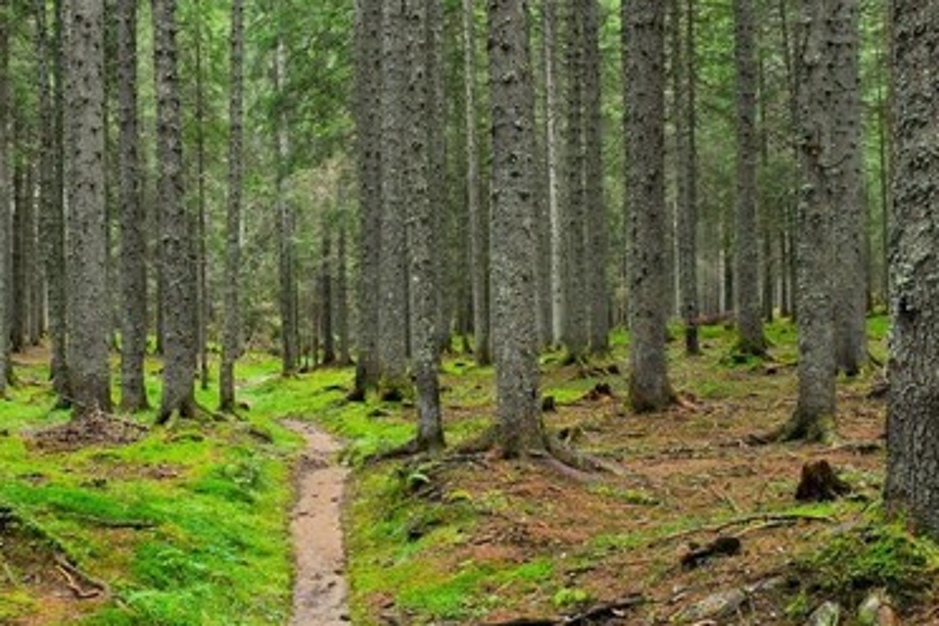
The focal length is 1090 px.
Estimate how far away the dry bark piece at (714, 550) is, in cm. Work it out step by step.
Edges: (679, 561), (742, 541)
Actual size: about 38.4 cm
Size in pixels = sqrt((742 - 679)^2 + (561 - 541)^2) = 66 px
Distance from the camera = focal length * actual size / size in pixels = 1090 * 38.4 / 66 = 634.2 cm
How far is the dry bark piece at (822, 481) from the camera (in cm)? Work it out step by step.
Edges: (795, 490), (851, 490)
Actual size: about 38.5 cm
Size in pixels = 851 - 795 = 56 px
Distance from the camera = focal length * actual size / size in pixels = 1090 * 38.5 / 56 = 749.4 cm
